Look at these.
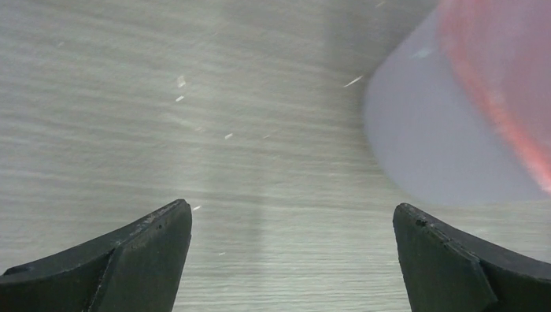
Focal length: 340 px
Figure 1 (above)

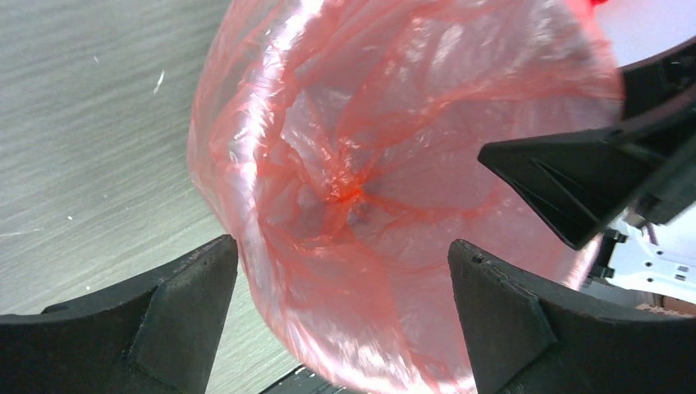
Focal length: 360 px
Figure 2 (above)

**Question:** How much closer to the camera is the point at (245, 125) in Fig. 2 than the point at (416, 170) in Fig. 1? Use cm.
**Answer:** 16.9 centimeters.

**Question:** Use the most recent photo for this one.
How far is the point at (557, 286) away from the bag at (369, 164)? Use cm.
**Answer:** 28.6 centimeters.

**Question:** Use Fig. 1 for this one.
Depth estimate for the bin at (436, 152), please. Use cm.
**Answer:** 28.6 centimeters.

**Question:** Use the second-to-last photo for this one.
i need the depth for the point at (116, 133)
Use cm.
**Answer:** 29.5 centimeters.

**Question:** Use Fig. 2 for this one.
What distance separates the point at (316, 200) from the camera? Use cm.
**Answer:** 37.6 centimeters.

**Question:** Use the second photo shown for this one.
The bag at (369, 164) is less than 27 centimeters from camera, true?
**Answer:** No.

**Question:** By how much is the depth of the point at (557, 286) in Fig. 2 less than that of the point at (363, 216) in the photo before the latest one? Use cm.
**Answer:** 25.4 centimeters.

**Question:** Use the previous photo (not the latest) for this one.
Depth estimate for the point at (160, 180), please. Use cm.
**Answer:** 29.6 centimeters.

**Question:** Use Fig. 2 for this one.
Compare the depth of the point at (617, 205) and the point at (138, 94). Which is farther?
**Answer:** The point at (138, 94).

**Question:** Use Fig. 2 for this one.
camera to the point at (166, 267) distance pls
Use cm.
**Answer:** 10.6 centimeters.

